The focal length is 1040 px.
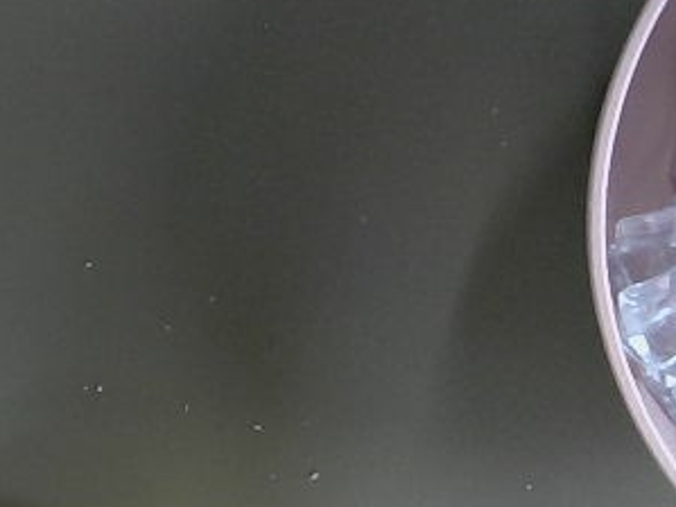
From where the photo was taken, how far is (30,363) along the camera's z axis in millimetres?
340

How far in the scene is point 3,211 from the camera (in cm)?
33.5

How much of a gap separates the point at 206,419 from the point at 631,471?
137 mm

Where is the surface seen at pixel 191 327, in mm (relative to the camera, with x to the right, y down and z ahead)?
(-47, 23, 336)

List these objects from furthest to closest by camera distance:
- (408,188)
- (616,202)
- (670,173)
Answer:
(408,188) → (670,173) → (616,202)

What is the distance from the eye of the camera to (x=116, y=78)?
1.078 feet

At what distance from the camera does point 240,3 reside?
32.5cm

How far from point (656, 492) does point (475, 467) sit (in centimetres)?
5.8

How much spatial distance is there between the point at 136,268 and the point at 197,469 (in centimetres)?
6.8

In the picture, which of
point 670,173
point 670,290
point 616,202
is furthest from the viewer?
point 670,173

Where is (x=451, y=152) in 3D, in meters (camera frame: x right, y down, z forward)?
(0.036, -0.032, 0.327)

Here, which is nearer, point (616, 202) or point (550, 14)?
point (616, 202)

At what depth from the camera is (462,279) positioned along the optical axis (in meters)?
0.33

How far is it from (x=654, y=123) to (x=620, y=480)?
116mm

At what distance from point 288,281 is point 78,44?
10.0 cm

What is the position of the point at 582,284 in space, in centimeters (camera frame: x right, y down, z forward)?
(7.7, 1.0, 32.9)

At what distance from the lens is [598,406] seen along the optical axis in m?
0.33

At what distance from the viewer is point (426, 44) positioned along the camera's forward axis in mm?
323

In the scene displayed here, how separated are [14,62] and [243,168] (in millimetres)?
79

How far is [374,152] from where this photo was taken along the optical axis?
1.076 feet

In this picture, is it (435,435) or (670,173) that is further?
(435,435)

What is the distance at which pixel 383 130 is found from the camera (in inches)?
12.87

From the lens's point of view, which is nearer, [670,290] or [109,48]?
[670,290]
